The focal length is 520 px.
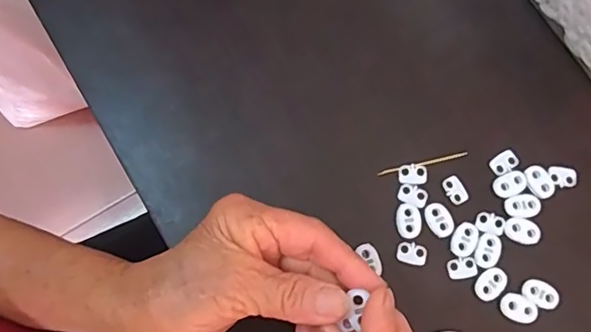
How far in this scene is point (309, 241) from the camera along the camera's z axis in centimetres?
26.1

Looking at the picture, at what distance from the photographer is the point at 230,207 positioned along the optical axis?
0.872 ft

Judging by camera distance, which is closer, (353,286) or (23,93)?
(353,286)

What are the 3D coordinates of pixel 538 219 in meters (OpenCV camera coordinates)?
(0.158, 0.035, 0.341)

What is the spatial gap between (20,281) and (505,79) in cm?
33.6

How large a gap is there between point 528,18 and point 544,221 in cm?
15.0

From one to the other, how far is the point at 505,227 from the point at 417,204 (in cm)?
5.8

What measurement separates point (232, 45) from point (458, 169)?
0.576 feet

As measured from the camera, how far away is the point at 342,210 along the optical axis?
0.35 meters

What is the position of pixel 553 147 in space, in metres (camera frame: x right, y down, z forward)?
(0.174, -0.013, 0.354)

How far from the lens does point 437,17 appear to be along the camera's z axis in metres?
0.37

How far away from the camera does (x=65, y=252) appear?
293mm

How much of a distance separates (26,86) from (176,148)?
770mm

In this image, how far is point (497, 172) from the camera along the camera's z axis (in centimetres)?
35.0

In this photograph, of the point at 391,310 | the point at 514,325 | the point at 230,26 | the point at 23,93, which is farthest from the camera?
the point at 23,93

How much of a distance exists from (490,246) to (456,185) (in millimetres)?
44

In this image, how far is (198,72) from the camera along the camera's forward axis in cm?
35.9

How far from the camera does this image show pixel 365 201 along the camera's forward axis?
0.35 metres

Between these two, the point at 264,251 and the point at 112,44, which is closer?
the point at 264,251

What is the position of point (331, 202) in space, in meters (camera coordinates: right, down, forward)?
(0.024, 0.024, 0.348)

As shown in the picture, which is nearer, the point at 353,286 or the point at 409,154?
the point at 353,286

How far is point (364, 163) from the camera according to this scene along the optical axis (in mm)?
352

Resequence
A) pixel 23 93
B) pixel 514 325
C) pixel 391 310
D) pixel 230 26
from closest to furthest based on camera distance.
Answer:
pixel 391 310 < pixel 514 325 < pixel 230 26 < pixel 23 93
